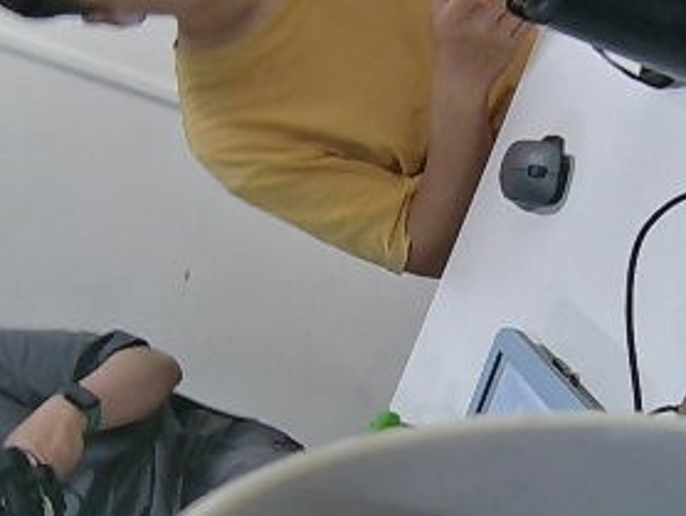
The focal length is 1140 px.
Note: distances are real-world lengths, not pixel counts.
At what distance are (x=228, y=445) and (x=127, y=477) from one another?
0.151 m

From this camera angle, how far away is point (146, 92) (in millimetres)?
2366

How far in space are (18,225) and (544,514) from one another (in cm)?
235.0

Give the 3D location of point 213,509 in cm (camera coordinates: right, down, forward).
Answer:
(-1.4, 2.7, 12.5)

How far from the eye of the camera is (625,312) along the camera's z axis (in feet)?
2.707

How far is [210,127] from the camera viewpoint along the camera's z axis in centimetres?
142.5

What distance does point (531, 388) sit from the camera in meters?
0.876

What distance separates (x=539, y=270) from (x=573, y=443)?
881 millimetres

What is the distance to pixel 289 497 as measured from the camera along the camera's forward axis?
0.133 meters

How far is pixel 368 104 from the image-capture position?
1392mm

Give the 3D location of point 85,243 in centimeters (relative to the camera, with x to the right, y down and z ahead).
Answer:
(-52.4, -2.8, 242.4)

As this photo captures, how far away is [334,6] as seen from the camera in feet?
4.466

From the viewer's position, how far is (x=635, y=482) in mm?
140

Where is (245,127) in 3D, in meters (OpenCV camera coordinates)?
(-0.115, -0.156, 1.409)

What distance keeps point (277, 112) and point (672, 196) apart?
0.668 metres

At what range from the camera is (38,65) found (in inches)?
91.33
